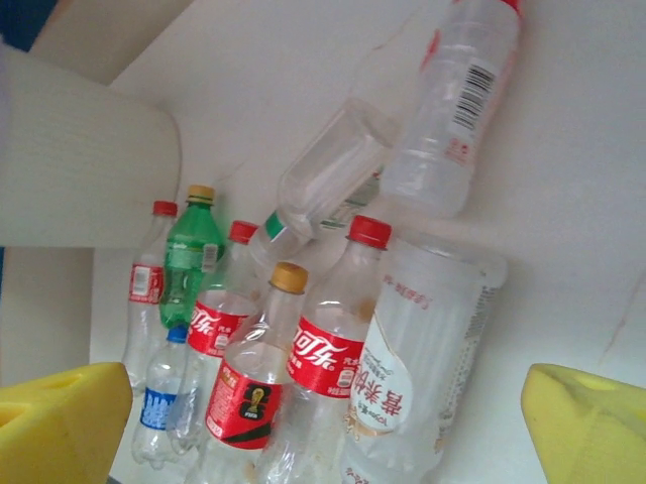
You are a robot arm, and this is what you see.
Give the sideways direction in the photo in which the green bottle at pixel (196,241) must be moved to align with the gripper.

Right

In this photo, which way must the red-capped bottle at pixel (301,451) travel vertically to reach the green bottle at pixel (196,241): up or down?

Up

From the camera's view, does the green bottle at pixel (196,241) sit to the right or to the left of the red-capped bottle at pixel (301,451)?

Left

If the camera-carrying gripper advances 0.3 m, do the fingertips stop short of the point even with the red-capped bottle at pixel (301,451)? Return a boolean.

False

